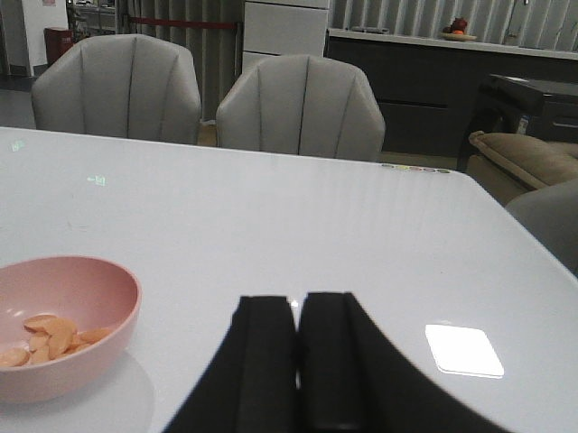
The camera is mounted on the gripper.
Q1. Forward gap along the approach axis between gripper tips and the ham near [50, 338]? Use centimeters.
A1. I'd say 19.2 centimeters.

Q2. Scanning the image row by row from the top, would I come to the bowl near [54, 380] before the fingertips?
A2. No.

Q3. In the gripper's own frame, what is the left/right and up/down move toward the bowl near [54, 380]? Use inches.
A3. You'd move 5.8 inches left and 5.0 inches down.

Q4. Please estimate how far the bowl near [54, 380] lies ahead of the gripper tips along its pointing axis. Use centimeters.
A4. Something like 12.4 centimeters.

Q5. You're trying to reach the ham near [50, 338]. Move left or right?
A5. Left, as far as I can tell.

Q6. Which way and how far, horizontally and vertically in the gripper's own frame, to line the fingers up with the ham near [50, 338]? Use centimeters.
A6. Go 18.9 centimeters left and 14.9 centimeters down.

